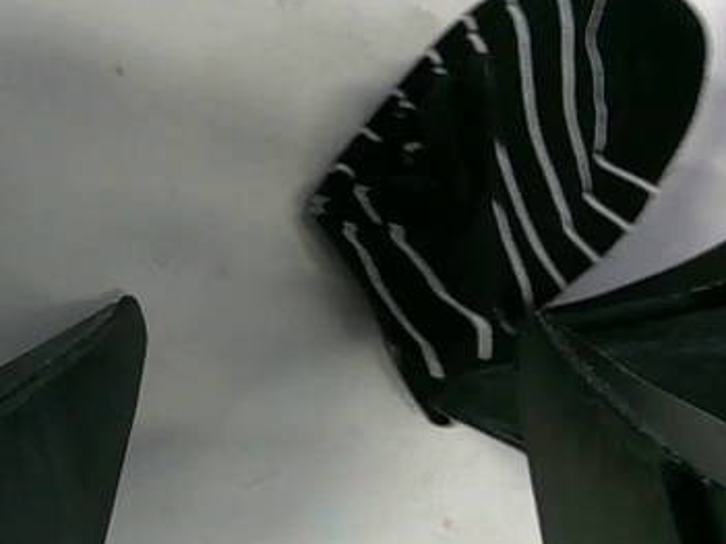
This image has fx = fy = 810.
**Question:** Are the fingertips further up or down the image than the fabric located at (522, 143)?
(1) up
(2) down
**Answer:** 2

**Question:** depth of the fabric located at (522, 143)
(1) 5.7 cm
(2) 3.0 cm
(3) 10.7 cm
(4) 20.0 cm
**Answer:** 4

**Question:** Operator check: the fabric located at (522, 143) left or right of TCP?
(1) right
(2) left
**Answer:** 1

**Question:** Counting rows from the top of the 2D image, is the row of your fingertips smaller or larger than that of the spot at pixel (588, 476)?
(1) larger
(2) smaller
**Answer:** 2

